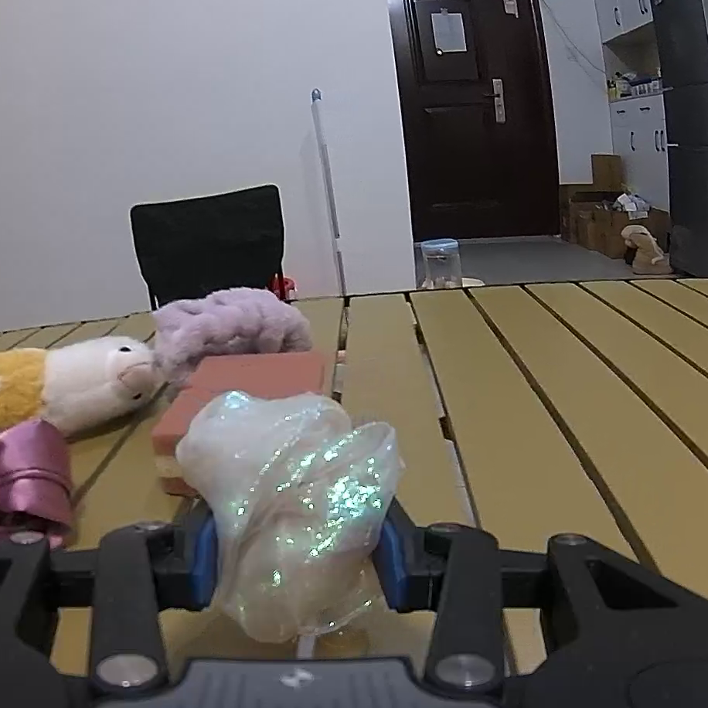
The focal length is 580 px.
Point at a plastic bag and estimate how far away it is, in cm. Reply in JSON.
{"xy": [299, 490], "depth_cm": 11.9}
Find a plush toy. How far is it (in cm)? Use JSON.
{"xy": [80, 386], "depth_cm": 30.7}
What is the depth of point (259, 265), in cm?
128.0
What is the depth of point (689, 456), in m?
0.22
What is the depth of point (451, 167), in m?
3.67
